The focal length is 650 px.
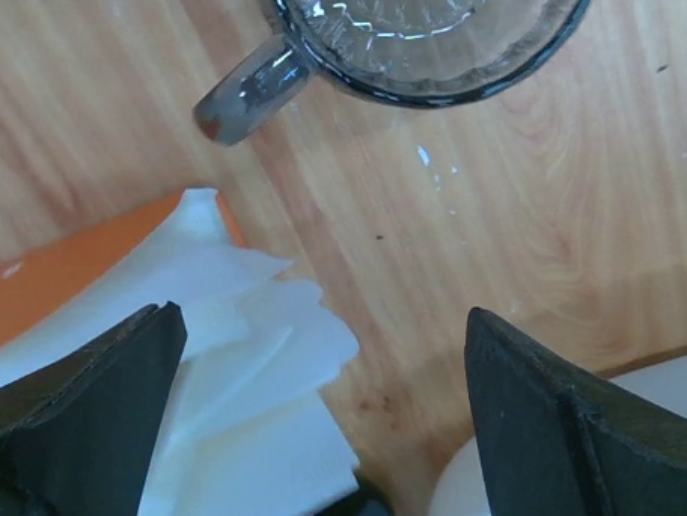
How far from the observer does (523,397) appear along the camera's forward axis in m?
0.109

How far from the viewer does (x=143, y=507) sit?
0.182 m

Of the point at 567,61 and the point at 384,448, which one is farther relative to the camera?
the point at 384,448

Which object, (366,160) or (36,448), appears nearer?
(36,448)

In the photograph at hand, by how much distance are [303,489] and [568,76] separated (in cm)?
17.3

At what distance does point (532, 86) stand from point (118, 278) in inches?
6.50

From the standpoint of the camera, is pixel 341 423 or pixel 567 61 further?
pixel 341 423

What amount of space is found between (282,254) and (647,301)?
0.157m

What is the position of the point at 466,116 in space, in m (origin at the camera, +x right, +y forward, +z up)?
(0.047, 0.250, 0.054)

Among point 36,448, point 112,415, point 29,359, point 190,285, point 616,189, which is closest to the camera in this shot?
point 36,448

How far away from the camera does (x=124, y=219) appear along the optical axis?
26.5 centimetres

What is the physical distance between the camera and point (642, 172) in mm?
257

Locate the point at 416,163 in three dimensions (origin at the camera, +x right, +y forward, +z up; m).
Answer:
(0.029, 0.259, 0.037)

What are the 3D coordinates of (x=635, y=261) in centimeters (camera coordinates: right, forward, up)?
(12.1, 27.4, -0.1)

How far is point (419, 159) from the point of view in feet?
0.847

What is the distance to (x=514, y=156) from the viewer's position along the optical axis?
25.6 centimetres

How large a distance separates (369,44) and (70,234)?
151 mm

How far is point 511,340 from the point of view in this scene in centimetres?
12.1

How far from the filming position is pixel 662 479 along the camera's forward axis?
2.64 inches

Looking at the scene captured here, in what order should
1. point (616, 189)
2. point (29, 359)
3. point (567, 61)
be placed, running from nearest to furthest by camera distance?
point (29, 359) → point (567, 61) → point (616, 189)

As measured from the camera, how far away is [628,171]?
0.257m

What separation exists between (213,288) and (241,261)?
0.028 m

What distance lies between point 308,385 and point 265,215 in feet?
0.295
